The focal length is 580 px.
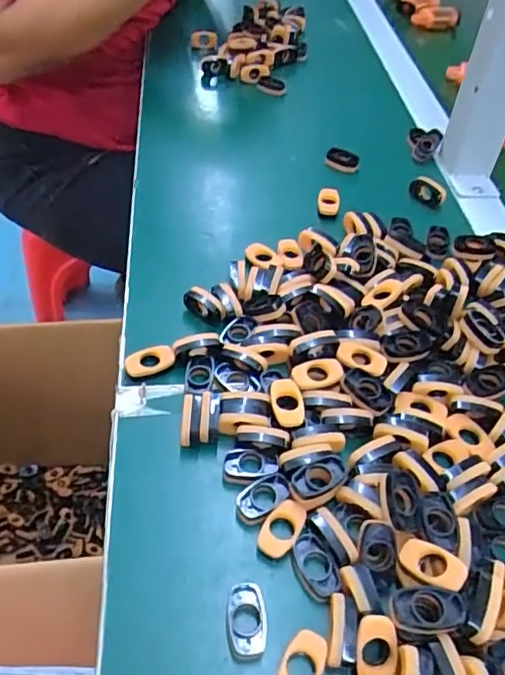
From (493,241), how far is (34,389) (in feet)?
2.300

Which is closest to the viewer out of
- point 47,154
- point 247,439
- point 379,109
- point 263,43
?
point 247,439

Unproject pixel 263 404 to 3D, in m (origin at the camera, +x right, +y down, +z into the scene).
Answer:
(0.007, 0.042, 0.358)

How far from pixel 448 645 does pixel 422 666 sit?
0.018 meters

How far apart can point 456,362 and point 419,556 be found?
14.5cm

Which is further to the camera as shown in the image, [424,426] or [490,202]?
[490,202]

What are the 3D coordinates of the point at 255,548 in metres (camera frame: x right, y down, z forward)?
(0.002, 0.115, 0.314)

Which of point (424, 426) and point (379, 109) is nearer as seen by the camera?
point (424, 426)

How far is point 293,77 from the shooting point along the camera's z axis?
700 millimetres

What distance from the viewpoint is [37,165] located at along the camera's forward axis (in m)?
0.814

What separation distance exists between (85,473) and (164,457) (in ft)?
2.551

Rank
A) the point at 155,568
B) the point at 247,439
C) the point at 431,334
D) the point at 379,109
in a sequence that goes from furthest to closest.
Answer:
the point at 379,109 → the point at 431,334 → the point at 247,439 → the point at 155,568

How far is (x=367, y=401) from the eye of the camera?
1.184 feet

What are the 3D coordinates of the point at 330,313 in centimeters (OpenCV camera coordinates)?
(5.5, -1.7, 41.1)

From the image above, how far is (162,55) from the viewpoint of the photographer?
771mm

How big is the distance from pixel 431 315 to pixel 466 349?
0.033 metres

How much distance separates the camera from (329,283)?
42.9 cm

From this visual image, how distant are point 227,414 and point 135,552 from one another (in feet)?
0.307

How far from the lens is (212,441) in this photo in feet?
1.163

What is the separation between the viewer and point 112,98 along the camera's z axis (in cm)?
76.6

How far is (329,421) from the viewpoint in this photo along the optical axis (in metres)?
0.351

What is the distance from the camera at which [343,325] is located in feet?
1.316

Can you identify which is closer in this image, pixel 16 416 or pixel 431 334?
pixel 431 334
